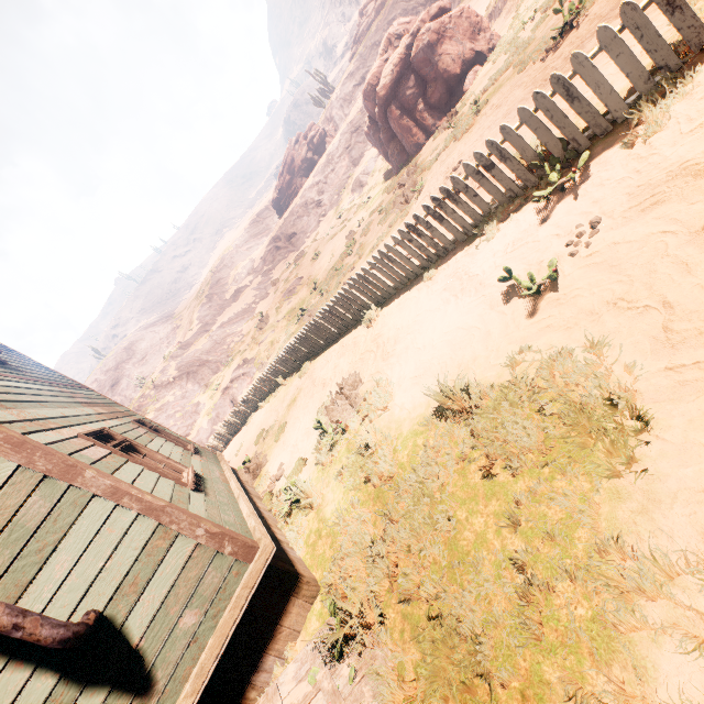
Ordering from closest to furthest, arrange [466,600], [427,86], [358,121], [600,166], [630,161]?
[466,600] → [630,161] → [600,166] → [427,86] → [358,121]

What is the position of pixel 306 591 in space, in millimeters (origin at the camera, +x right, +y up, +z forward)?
(-520, -2727, 4012)

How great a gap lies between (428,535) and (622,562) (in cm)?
141

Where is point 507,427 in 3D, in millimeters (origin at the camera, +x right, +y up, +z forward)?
(1319, -638, 2982)

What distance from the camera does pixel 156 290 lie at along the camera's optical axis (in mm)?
76562

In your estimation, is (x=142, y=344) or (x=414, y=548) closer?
(x=414, y=548)

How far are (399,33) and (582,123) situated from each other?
22253mm

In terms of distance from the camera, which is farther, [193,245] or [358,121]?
[193,245]

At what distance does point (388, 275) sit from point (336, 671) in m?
6.84

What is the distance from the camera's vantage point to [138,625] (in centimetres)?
326

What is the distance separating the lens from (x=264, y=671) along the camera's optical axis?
3732 millimetres

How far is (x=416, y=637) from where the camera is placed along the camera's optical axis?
254 cm

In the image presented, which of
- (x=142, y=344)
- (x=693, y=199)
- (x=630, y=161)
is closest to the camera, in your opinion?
(x=693, y=199)

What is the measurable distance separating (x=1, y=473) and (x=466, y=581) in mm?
3944

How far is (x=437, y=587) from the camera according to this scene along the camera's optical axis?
2.74 meters

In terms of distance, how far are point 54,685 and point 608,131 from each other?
26.7 feet

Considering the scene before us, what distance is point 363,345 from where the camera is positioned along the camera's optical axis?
827 cm

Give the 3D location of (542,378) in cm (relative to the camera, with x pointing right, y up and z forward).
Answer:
(162, -23, 298)

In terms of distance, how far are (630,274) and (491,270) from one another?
7.14 ft

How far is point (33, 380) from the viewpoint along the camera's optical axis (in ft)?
21.1

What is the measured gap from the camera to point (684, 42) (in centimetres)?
376

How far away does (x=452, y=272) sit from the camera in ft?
20.3

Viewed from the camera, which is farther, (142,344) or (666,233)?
(142,344)
